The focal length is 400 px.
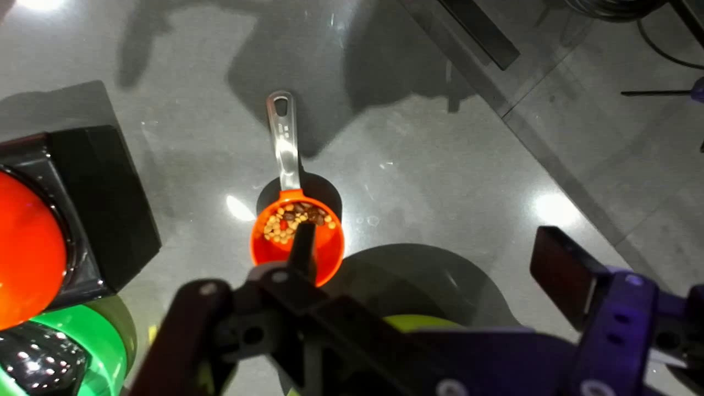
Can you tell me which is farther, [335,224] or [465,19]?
[465,19]

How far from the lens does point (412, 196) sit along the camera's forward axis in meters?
0.305

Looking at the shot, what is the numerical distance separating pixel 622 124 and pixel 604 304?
1.435 metres

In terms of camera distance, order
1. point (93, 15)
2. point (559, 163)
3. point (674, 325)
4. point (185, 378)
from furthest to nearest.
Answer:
point (559, 163) → point (93, 15) → point (674, 325) → point (185, 378)

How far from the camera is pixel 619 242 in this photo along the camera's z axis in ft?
4.471

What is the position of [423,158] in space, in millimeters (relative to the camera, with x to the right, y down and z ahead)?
(52, -30, 298)

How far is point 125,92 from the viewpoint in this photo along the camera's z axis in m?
0.274

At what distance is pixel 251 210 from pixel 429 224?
13.5 cm

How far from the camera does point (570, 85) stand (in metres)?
1.229

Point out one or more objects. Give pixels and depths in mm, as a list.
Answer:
- red pot [330,247]: 290 mm

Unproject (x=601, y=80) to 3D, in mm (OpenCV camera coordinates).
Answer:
(757, -362, 1230)

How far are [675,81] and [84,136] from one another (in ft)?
5.133

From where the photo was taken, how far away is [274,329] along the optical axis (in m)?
0.115

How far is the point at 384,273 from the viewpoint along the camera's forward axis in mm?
317

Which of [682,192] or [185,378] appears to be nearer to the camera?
[185,378]

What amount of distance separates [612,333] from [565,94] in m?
1.339

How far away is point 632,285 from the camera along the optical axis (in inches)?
4.43

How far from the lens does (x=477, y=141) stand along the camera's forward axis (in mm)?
298
